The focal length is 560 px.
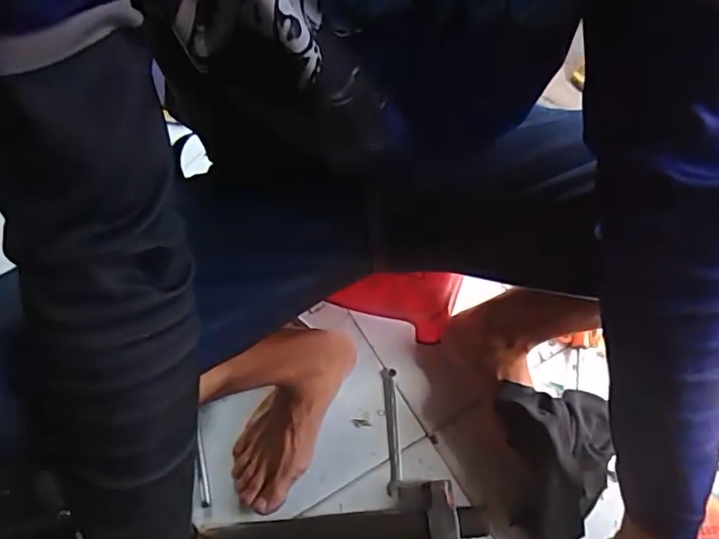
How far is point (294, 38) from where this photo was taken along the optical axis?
0.845 ft

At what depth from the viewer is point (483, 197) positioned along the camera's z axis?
0.474 m

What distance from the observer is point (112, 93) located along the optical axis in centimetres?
24.3

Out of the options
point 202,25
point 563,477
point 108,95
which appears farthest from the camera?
point 563,477

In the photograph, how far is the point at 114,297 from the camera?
0.958ft

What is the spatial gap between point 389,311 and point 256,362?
0.191 m

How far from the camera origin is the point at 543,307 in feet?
1.818

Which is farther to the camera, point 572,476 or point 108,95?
point 572,476

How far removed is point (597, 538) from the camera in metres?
0.625

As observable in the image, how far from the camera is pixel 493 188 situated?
18.60 inches

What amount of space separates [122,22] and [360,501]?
1.835ft

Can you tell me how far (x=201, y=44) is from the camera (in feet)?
0.920

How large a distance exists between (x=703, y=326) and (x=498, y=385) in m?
0.324

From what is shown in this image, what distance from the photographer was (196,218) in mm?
365

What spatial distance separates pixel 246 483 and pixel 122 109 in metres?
0.496

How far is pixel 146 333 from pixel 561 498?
47.3 centimetres

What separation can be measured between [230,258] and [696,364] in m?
0.293

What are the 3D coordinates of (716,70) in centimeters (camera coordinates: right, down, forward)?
(15.5, -8.7, 25.4)

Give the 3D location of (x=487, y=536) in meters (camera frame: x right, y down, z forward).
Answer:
(0.137, 0.289, 0.617)

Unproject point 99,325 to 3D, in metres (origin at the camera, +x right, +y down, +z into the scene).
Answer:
(-0.139, 0.030, 0.292)

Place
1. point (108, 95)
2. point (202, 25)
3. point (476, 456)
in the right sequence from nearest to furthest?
point (108, 95) < point (202, 25) < point (476, 456)

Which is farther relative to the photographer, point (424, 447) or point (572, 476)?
point (424, 447)

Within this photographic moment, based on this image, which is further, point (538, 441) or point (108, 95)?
point (538, 441)
